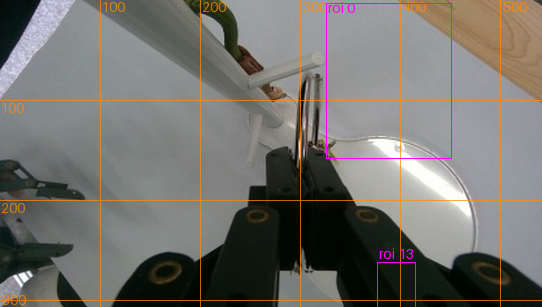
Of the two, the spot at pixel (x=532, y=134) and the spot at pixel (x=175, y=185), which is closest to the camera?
Going with the spot at pixel (x=532, y=134).
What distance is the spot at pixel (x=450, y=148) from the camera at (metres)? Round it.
Close to 0.26 metres.
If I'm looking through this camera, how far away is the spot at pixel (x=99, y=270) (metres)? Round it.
Approximately 0.35 metres.
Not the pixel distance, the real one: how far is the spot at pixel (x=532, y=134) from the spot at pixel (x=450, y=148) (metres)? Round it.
About 0.07 metres apart.
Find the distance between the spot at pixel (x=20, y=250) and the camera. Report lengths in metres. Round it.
I'd estimate 0.26 metres.
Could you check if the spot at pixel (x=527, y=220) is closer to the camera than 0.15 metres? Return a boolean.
false
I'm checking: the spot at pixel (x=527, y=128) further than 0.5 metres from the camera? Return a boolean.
false
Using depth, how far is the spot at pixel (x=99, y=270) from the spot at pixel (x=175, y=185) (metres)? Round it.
roughly 0.15 metres
